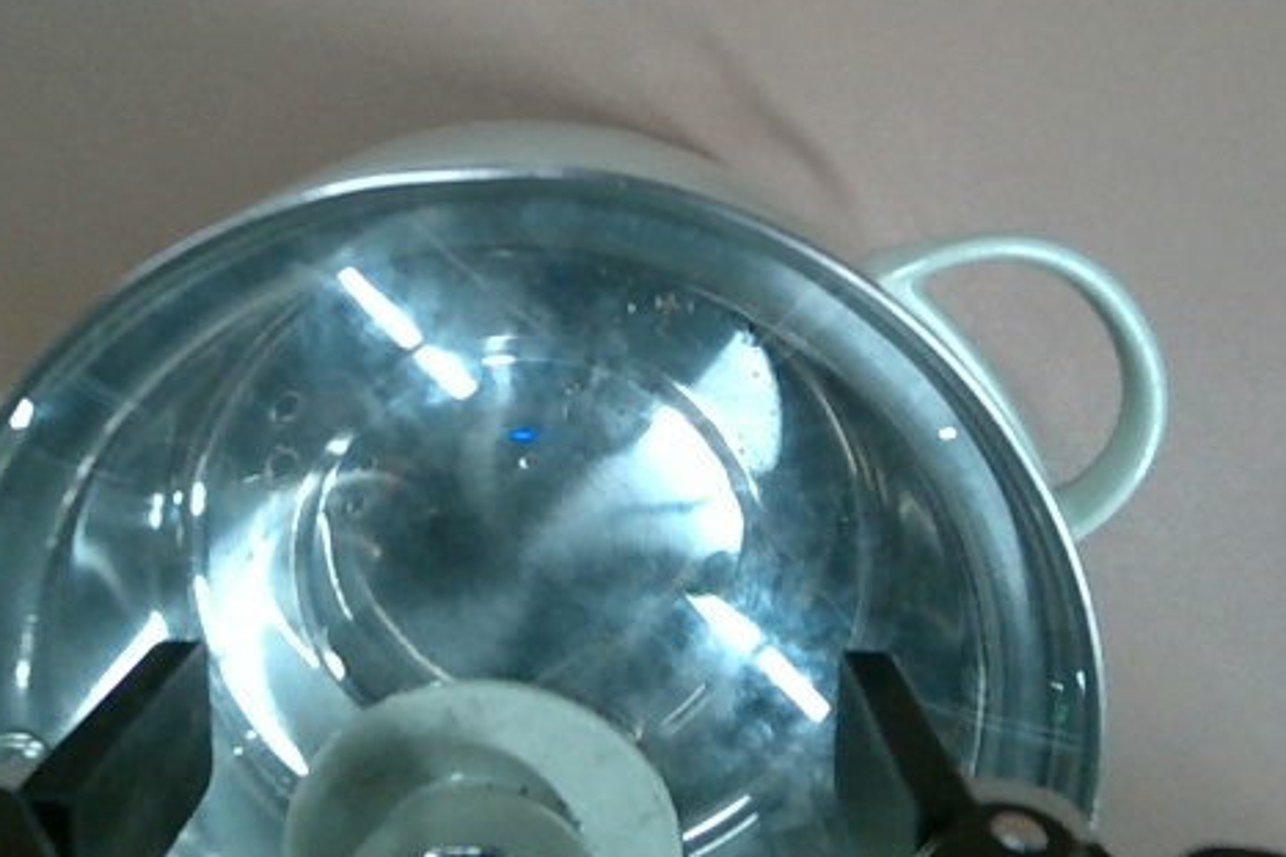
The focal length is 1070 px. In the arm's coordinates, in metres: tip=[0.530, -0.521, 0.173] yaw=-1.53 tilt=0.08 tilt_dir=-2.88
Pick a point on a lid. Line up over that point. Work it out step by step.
Lid: at (579, 436)
Where the gripper would land: (540, 521)
Error right in the picture ≈ 0.009 m
Error up in the picture ≈ 0.020 m
Picture right, in the arm's axes = (cos(yaw), sin(yaw)) = (cos(-1.53), sin(-1.53)) = (0.041, -0.999)
Picture up, in the arm's axes = (-sin(yaw), cos(yaw)) = (0.999, 0.041)
Move = error right * picture right + error up * picture up = 0.009 * (0.041, -0.999) + 0.020 * (0.999, 0.041) = (0.020, -0.008) m
Goal = tip + move = (0.530, -0.521) + (0.020, -0.008) = (0.550, -0.529) m
Distance to move = sqrt(0.020^2 + (-0.008)^2) = 0.022 m
Lined up before moving (within 0.02 m)? 0.022 >= 0.02, so no
